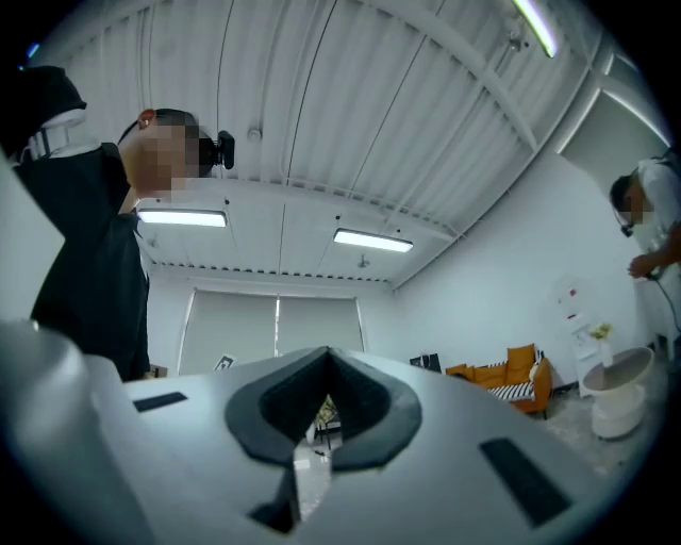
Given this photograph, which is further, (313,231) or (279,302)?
(279,302)

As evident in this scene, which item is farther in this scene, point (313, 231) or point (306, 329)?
point (306, 329)

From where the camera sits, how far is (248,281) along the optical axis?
117.81 inches

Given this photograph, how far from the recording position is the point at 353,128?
1213 millimetres

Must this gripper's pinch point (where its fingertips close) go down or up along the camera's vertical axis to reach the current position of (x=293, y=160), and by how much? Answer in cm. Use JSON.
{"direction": "up", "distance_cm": 118.7}

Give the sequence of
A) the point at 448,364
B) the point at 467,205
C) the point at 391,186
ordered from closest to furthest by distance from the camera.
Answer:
the point at 391,186
the point at 467,205
the point at 448,364

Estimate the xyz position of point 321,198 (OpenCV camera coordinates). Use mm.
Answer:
(-131, -818, 1721)

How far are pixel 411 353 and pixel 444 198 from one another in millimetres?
3228

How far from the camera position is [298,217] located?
2.074 m

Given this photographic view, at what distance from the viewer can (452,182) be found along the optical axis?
1.718m

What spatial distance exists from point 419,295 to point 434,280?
19.64 inches

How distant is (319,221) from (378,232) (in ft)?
3.112

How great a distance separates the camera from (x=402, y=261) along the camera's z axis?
3.283 m

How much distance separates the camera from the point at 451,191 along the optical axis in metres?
1.836

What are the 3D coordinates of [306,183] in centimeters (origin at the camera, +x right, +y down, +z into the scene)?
(-29.9, -98.7, 167.4)

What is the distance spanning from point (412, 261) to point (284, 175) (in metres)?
2.990

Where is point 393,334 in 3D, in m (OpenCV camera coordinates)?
(1.371, 1.470, 3.421)

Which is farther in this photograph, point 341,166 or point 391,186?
point 391,186

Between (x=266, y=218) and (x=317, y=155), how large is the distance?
3.479 feet

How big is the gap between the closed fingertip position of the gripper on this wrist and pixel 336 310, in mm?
3497

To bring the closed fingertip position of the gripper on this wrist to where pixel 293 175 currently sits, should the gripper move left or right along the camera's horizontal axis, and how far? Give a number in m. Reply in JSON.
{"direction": "left", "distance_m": 0.432}

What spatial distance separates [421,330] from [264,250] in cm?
350.1

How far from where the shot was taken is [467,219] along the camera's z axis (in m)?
2.158

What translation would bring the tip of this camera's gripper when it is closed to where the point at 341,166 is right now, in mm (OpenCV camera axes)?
(88, -1173, 1439)

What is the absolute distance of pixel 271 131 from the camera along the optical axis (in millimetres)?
1150

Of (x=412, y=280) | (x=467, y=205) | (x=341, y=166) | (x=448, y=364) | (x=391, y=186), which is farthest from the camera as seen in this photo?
(x=412, y=280)

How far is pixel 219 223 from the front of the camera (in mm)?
1540
